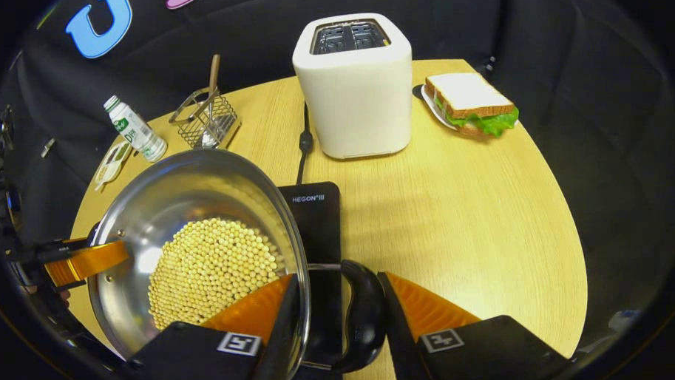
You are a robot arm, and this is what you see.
Weighing the spot at column 273, row 328 against the spot at column 287, row 86 for camera distance, the nearer is the spot at column 273, row 328.
The camera sees the spot at column 275, row 316 at a depth of 0.094 m.
In camera coordinates, the spot at column 362, row 193 has a depth of 0.287 m.
In this photo, of the spot at column 458, row 276 and the spot at column 222, row 15, the more distant one is the spot at column 222, row 15.
The spot at column 413, row 262 lies at a distance from the spot at column 275, row 316 of about 0.172 m.
A string stretched from the spot at column 458, row 276 to the spot at column 273, row 328 would measure 0.197 m.
Straight-line distance, the spot at column 222, row 15 to the spot at column 362, row 193: 0.625 m.
The image puts the spot at column 413, row 262 at a depth of 0.227 m.
